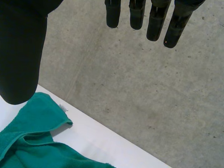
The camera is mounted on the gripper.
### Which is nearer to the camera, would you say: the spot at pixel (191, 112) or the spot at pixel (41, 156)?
The spot at pixel (41, 156).

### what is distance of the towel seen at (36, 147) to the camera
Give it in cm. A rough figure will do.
35 centimeters.

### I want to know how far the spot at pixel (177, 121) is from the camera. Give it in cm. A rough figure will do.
65 centimeters.

